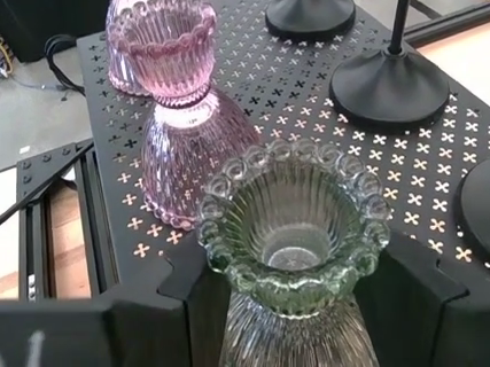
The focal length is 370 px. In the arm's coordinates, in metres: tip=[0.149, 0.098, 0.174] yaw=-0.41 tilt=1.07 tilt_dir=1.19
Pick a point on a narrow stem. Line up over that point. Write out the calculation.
Narrow stem: pixel (401, 24)
Going straight down, the gripper lands at: (292, 228)
Error right in the picture: about 0.064 m
Error up in the picture: about 0.125 m
Picture right, in the arm's axes = (cos(yaw), sin(yaw)) = (cos(-0.41), sin(-0.41)) = (0.917, -0.399)
Picture up, in the arm's axes = (-sin(yaw), cos(yaw)) = (0.399, 0.917)
Move = error right * picture right + error up * picture up = 0.064 * (0.917, -0.399) + 0.125 * (0.399, 0.917) = (0.109, 0.089) m
Goal = tip + move = (0.149, 0.098) + (0.109, 0.089) = (0.258, 0.187) m
Length of the move = sqrt(0.109^2 + 0.089^2) = 0.141 m
Lined up to begin with (within 0.02 m)? 0.141 >= 0.02, so no
